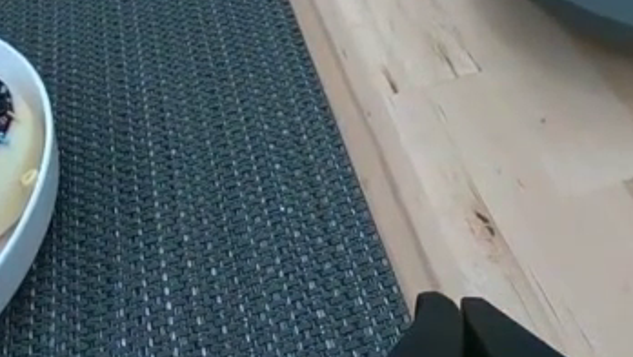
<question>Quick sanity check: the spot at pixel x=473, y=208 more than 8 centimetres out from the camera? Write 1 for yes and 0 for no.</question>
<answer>1</answer>
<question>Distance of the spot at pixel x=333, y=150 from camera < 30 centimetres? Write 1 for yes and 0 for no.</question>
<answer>1</answer>
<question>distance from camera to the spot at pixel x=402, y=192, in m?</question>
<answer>I'd say 0.206 metres.</answer>
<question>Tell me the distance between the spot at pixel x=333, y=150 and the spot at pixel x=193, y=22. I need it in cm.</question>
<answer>roughly 10.6 centimetres</answer>
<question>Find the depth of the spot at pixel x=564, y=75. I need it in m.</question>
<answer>Roughly 0.232 metres.</answer>
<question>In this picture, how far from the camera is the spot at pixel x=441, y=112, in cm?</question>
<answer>About 22.8 centimetres from the camera.</answer>
